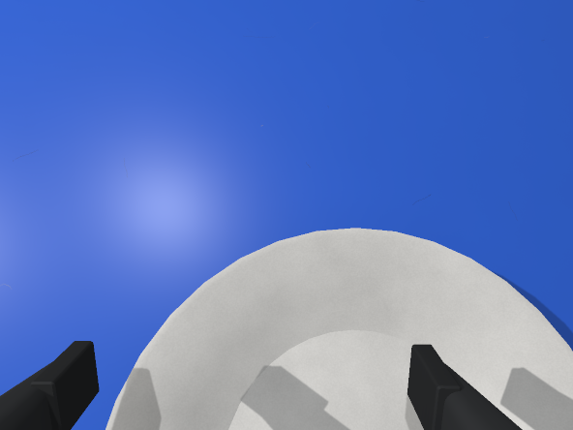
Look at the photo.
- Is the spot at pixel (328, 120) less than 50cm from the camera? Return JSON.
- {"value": true}
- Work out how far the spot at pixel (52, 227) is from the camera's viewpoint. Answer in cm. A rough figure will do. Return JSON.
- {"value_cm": 18}
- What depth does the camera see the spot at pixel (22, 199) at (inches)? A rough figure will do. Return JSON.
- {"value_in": 7}
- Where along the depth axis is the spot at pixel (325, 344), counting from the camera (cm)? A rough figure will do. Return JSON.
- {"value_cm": 17}
